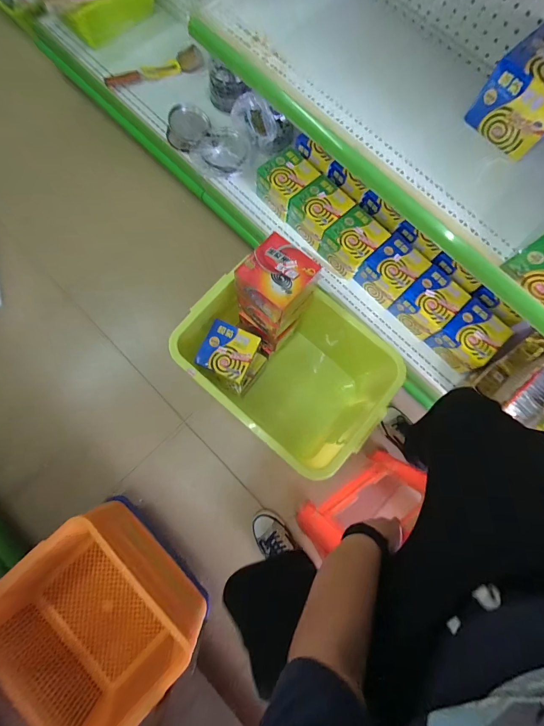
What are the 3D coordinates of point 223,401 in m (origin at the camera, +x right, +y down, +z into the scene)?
(-0.114, 0.093, 0.757)

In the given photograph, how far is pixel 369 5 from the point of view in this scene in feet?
2.36

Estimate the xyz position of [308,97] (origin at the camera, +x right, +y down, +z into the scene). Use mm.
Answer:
(69, -501, 607)

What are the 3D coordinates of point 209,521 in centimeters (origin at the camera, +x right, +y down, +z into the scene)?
(-20.3, 51.5, 103.2)

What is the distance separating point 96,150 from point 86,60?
41.9 cm

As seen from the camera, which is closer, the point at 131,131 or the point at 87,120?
the point at 131,131

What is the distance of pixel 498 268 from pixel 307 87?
496mm

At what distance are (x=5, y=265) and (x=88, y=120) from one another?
80.3cm

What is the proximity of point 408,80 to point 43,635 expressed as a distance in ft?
4.92

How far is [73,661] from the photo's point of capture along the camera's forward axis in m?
0.69

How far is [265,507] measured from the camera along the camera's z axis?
99.7cm

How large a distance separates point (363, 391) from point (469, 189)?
59.5 cm

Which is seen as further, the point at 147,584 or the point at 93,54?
the point at 93,54

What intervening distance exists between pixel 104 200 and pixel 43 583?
1592 millimetres

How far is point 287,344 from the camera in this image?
103.8cm

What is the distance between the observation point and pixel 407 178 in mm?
580

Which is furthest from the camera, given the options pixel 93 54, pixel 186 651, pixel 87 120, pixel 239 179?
pixel 87 120

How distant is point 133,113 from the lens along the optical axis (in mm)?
1062

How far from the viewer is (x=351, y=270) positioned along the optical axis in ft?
2.99

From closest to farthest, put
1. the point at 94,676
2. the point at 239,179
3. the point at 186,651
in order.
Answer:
the point at 186,651 → the point at 94,676 → the point at 239,179

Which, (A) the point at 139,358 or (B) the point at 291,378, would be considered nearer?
(B) the point at 291,378

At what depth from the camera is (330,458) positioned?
2.433ft

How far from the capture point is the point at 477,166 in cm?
77.6
